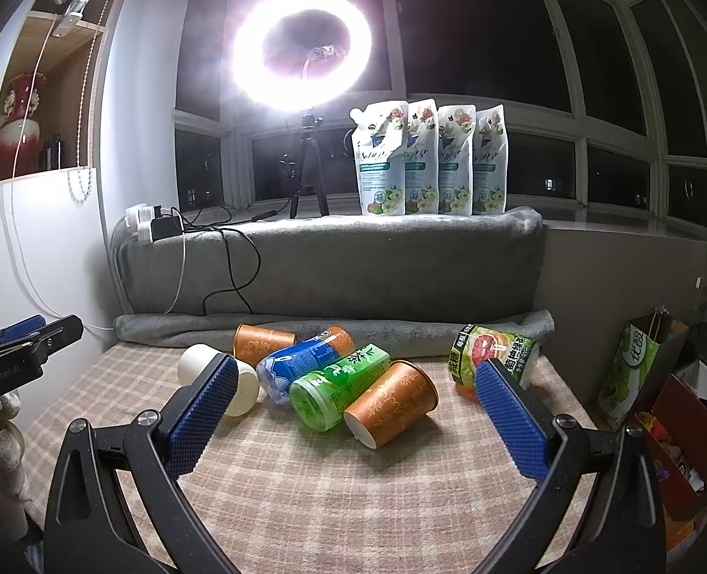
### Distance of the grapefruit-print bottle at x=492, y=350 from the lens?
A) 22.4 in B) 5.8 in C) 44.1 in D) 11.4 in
D

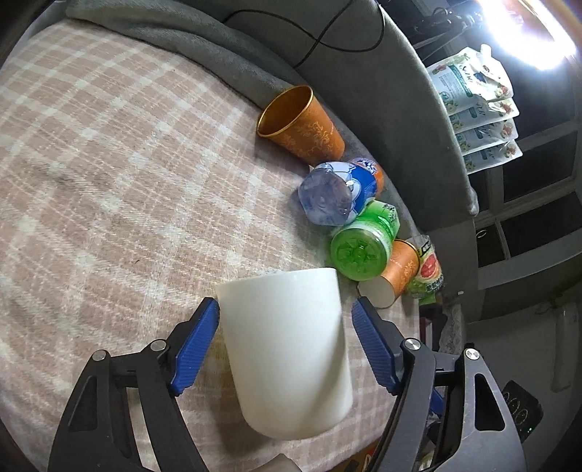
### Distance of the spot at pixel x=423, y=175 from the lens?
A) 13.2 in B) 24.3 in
A

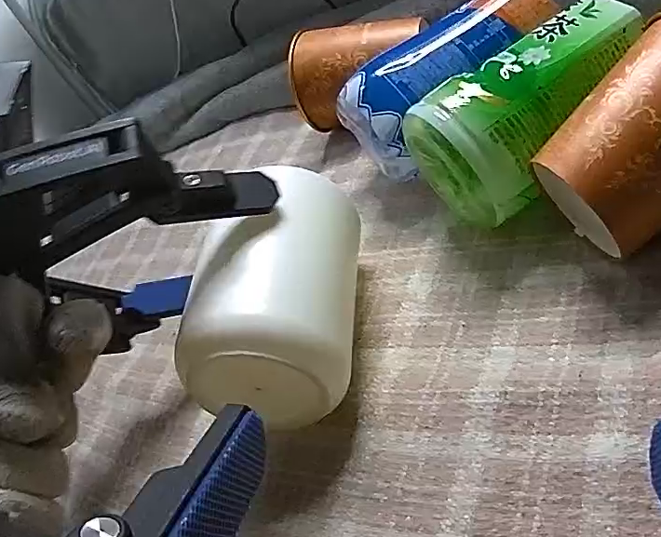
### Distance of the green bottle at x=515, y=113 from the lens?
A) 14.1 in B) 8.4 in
B

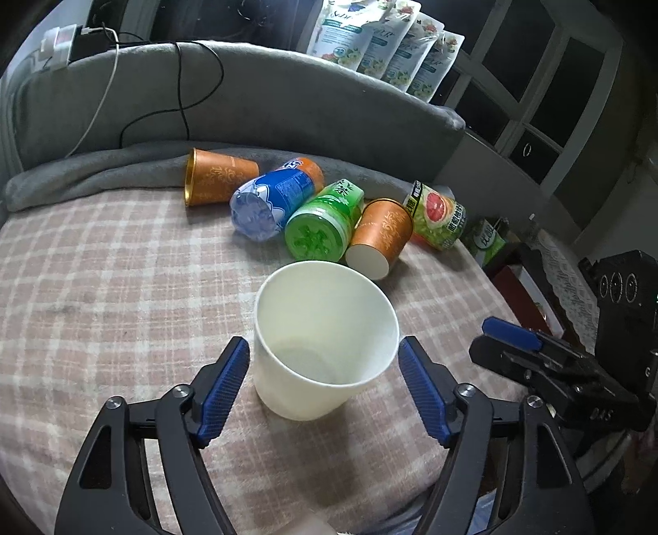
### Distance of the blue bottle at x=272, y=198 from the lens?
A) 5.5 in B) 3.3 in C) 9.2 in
C

